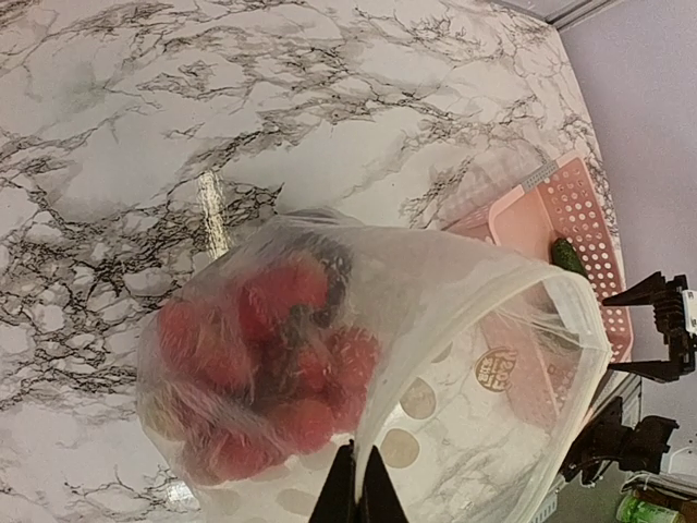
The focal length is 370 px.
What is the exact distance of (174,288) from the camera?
268mm

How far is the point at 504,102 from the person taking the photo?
442mm

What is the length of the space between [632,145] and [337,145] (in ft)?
1.868

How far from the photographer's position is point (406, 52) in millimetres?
377

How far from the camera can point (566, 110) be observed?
0.516 meters

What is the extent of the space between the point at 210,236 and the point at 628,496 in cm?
99.0

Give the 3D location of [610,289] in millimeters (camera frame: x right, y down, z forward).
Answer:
(349, 28, 421)

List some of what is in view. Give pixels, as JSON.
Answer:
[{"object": "red food", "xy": [312, 368]}]

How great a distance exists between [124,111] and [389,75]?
271 mm

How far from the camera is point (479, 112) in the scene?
0.419 m

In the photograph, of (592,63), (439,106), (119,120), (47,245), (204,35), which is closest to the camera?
(47,245)

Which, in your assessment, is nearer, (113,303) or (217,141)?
(113,303)

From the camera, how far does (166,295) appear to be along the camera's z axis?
0.265 metres

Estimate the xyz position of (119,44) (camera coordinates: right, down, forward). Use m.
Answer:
(-0.218, -0.208, 0.248)

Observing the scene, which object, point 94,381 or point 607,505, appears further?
point 607,505

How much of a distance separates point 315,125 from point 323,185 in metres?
0.059

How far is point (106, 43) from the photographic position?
0.242m

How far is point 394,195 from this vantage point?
357 mm
